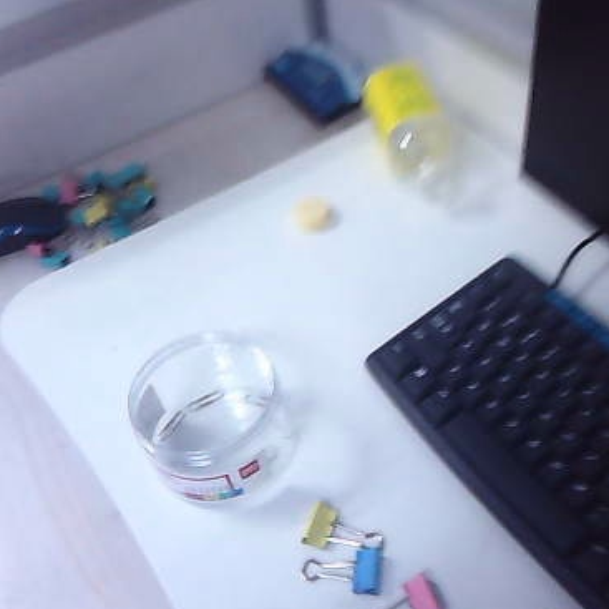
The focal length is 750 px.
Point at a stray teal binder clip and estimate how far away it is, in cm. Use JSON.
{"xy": [362, 573], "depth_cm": 45.6}
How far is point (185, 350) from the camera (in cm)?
51.8
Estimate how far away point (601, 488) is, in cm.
45.0
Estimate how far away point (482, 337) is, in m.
0.530
